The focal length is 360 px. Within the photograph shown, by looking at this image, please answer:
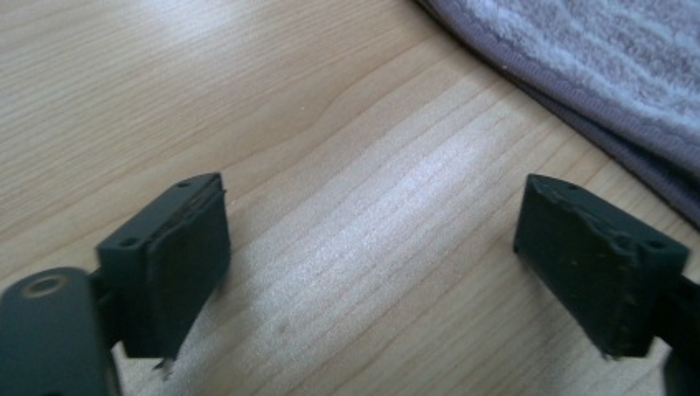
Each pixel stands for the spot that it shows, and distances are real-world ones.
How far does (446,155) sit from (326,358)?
71 millimetres

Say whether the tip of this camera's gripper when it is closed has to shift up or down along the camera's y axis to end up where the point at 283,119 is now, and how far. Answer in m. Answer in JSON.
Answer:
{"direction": "up", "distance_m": 0.028}

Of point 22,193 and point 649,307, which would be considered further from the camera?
point 22,193

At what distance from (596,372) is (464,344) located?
1.32 inches

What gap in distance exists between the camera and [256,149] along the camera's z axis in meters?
0.116

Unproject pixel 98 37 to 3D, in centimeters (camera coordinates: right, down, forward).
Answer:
(-9.6, -6.2, 13.6)

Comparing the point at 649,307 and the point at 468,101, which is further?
the point at 468,101

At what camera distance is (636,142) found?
11.4cm

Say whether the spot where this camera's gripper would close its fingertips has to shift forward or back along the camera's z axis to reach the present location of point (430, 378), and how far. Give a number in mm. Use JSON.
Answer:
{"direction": "back", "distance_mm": 23}

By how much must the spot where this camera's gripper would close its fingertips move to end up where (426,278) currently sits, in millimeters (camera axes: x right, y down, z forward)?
(11, 20, -12)

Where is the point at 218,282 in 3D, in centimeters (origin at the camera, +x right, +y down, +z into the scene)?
(-3.5, 2.3, 9.6)

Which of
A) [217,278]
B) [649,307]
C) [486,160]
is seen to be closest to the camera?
[649,307]

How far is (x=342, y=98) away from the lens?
0.411 feet

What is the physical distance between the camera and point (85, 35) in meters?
0.136

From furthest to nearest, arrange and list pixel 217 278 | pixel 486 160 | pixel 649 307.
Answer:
pixel 486 160 → pixel 217 278 → pixel 649 307

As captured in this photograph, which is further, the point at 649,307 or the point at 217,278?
the point at 217,278

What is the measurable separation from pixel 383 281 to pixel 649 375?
6.6cm

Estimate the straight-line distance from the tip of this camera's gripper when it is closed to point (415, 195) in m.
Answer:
0.011

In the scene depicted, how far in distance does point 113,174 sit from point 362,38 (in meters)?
0.099

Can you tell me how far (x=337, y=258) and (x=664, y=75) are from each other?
127 millimetres

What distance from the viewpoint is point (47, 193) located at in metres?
0.107

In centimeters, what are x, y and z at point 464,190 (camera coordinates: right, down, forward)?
(3.6, -0.2, 11.1)

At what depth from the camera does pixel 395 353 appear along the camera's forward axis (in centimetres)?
9.1

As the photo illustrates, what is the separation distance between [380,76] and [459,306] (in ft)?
0.271

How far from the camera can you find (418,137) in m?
0.119

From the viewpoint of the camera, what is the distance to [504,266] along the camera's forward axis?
10.1 centimetres

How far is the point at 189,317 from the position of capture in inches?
2.77
